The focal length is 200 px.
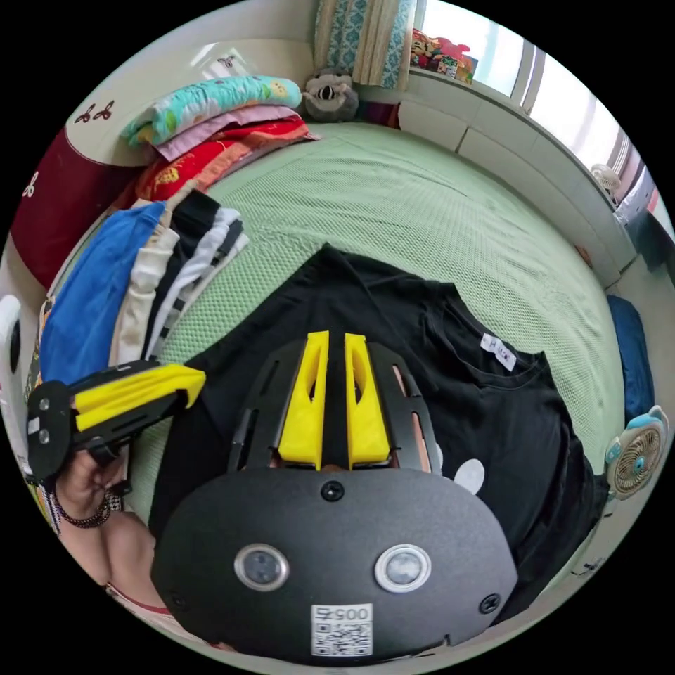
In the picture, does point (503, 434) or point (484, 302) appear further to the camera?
point (484, 302)

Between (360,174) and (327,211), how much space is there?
0.657ft

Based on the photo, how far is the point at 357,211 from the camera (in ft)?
0.894

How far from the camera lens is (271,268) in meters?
0.217

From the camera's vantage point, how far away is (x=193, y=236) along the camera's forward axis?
0.155 metres

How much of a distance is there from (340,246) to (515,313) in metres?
0.275

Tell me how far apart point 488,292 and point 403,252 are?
140 millimetres

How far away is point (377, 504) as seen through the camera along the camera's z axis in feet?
0.139

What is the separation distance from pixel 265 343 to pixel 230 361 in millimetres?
37

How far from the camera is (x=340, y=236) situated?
0.242 m

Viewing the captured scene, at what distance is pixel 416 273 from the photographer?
0.228 metres

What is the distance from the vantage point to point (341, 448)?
0.516 feet

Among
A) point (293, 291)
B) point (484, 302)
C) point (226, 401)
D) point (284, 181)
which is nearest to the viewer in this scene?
point (226, 401)

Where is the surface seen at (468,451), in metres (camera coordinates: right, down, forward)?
(0.135, 0.112, 0.162)

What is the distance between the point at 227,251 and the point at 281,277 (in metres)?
0.079

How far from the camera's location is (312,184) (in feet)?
1.025

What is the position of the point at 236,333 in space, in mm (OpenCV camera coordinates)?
(-97, -9, 171)

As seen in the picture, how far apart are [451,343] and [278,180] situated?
1.439 ft

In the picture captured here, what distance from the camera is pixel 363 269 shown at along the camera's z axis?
0.707 ft

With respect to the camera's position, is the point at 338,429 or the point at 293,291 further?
the point at 293,291

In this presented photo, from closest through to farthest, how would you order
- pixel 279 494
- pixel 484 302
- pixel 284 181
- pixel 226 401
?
pixel 279 494
pixel 226 401
pixel 484 302
pixel 284 181

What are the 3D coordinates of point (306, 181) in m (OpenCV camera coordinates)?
(-0.068, -0.329, 0.319)

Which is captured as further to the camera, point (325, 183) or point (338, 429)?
point (325, 183)
